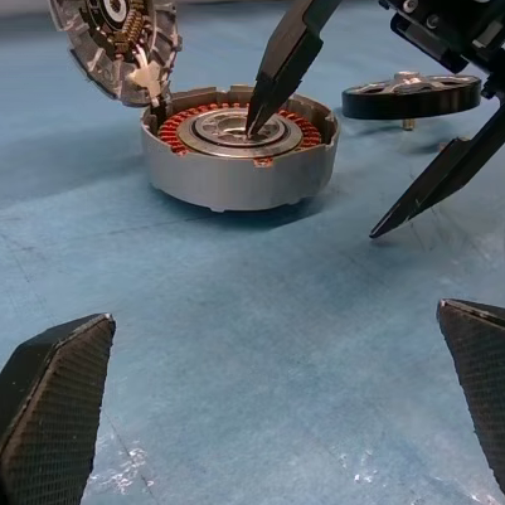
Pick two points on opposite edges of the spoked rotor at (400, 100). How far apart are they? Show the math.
Real span ≈ 8.2 cm
Opposite edges: (343, 100), (480, 100)
Apparent span = 480 - 343 = 137 px
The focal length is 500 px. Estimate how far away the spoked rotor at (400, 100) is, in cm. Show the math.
Depth = focal length × real span / apparent span = 500 × 8.2 / 137 = 29.9 cm
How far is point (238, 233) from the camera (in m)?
0.215
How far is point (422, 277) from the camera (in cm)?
19.8
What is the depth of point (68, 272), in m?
0.188
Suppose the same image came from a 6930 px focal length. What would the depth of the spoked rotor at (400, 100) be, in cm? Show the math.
Depth = focal length × real span / apparent span = 6930 × 8.2 / 137 = 414.8 cm
